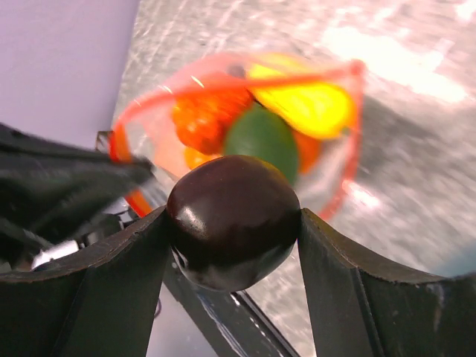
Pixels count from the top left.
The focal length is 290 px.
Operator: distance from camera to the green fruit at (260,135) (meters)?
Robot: I'd estimate 0.227 meters.
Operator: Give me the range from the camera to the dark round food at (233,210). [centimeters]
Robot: I'd estimate 12.0 centimeters.
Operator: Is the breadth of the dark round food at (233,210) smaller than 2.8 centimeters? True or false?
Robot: false
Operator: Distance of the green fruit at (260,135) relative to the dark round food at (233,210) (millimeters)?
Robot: Just about 118 millimeters.
